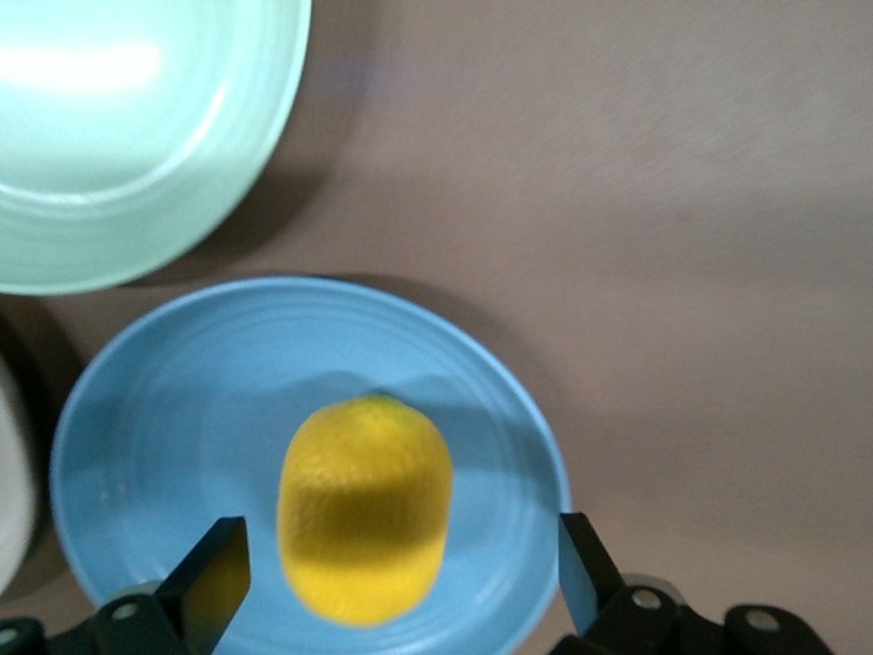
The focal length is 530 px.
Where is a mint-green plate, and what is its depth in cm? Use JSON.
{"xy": [143, 108], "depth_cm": 17.6}
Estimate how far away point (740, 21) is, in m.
0.169
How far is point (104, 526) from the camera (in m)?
0.205
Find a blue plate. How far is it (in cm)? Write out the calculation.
Location: (183, 415)
Edges: (52, 466), (562, 466)
Size in the image = 562 - 52 = 510 px
Real size ≈ 18.2 cm
Depth = focal length · real size / size in the image = 530 · 18.2 / 510 = 18.9 cm
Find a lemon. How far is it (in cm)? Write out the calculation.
Location: (364, 487)
Edges: (351, 626), (374, 395)
Size in the image = √((374 - 351)² + (626 - 395)²) = 232 px
Real size ≈ 7.8 cm
Depth = focal length · real size / size in the image = 530 · 7.8 / 232 = 17.8 cm
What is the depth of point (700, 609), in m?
0.238
